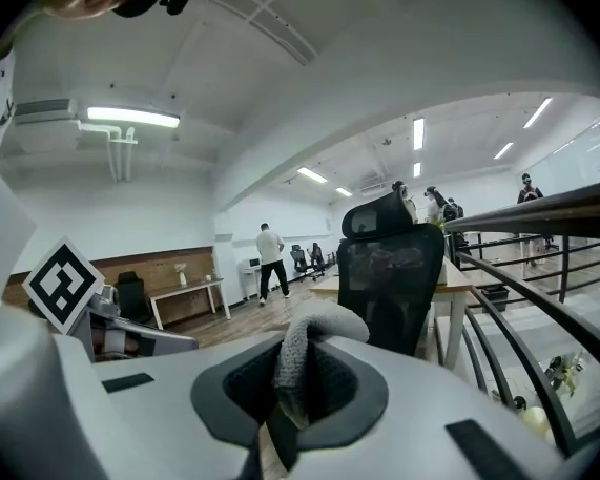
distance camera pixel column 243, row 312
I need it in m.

2.71

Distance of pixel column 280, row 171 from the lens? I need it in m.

2.15

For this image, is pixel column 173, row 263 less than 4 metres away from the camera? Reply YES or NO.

YES

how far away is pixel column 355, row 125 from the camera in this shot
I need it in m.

1.41

